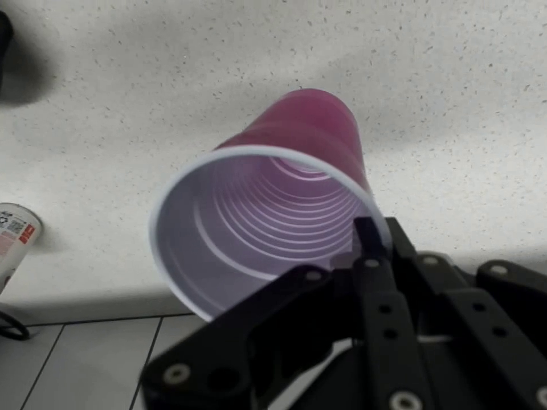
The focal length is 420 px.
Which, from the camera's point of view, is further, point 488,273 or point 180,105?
point 180,105

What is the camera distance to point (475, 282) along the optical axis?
12.0 centimetres

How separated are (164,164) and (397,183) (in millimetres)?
228

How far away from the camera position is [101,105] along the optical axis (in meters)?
0.373

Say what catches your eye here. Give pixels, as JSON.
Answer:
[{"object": "magenta cup", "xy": [315, 122]}]

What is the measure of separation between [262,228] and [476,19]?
20.2cm

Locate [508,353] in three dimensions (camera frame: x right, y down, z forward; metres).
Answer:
(0.045, 0.029, 0.077)

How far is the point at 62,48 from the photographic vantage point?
0.336 m

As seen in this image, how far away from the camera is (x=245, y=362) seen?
0.089m

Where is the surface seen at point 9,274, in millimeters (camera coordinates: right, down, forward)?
(-288, 76, 479)

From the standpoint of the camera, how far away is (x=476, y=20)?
26.9cm

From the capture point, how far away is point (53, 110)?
38.6cm

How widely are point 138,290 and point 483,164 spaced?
0.495 metres

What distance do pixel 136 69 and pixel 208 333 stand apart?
29.4 cm

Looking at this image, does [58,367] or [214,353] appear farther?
[58,367]

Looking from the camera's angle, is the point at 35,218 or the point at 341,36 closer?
the point at 341,36

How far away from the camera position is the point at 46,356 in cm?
72.4

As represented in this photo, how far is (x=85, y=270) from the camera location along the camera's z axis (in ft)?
1.978
